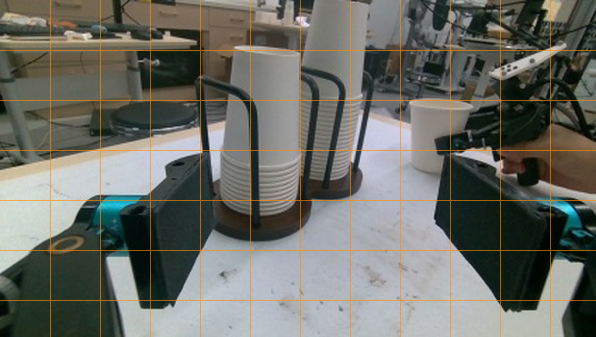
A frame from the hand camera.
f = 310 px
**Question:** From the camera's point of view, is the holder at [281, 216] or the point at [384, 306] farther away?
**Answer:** holder at [281, 216]

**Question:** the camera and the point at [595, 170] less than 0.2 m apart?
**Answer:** Nope

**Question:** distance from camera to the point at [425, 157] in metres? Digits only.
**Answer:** 0.423

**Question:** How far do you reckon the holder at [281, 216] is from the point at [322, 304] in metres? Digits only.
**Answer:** 0.090

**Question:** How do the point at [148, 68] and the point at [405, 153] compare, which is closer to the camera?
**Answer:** point at [405, 153]

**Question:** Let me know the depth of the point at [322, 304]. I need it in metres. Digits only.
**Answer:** 0.213

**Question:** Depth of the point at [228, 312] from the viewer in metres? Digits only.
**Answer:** 0.199

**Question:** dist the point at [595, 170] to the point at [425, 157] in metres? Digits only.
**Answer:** 0.183

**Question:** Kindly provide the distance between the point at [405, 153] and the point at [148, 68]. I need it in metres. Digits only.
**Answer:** 2.460

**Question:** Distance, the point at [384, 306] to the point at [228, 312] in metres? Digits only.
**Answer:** 0.109

